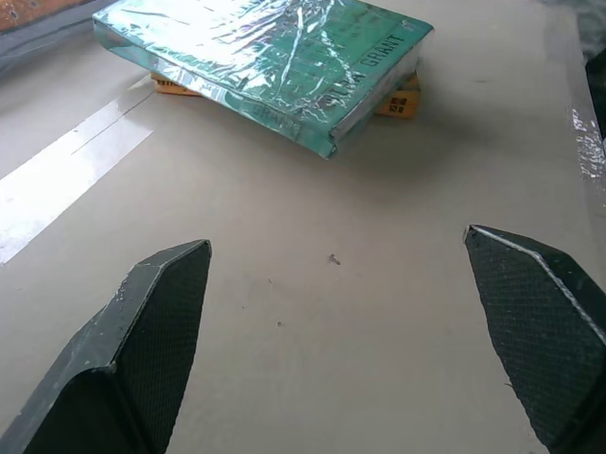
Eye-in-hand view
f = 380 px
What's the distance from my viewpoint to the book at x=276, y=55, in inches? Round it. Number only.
11
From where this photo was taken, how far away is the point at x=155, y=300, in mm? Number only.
68
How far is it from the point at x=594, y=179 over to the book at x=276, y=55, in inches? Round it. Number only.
10
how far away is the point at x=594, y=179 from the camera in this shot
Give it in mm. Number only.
293
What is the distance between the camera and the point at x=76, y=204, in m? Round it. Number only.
0.24
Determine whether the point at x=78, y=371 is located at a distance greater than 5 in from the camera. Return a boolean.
false
